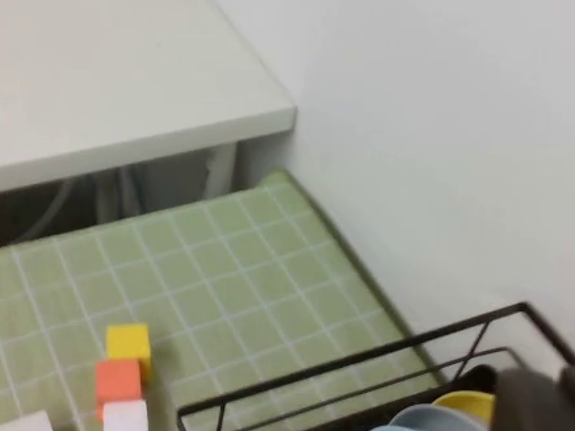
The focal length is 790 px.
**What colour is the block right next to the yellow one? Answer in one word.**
Orange

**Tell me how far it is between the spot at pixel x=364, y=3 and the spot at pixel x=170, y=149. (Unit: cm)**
around 25.9 centimetres

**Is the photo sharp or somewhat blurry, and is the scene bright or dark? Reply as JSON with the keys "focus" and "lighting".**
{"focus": "somewhat blurry", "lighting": "bright"}

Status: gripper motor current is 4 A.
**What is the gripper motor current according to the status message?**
The gripper motor current is 4 A.

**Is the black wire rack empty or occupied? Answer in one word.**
Occupied

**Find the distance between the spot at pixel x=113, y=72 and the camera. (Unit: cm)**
around 86.3 centimetres

